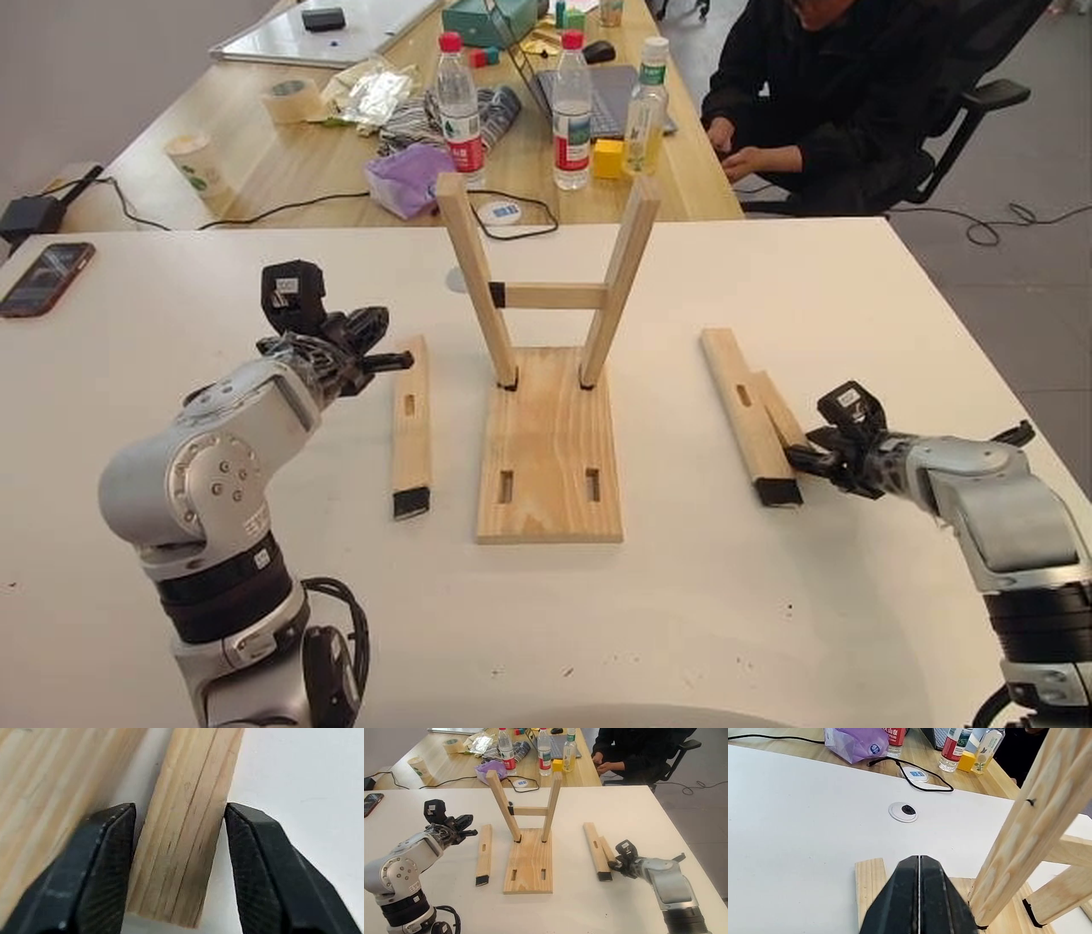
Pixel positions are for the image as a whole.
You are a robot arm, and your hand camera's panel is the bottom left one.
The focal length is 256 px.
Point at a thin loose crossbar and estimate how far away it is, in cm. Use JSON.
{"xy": [204, 734], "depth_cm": 10.1}
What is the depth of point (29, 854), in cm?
8.1
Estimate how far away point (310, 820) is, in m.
0.107
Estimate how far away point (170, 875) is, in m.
0.089
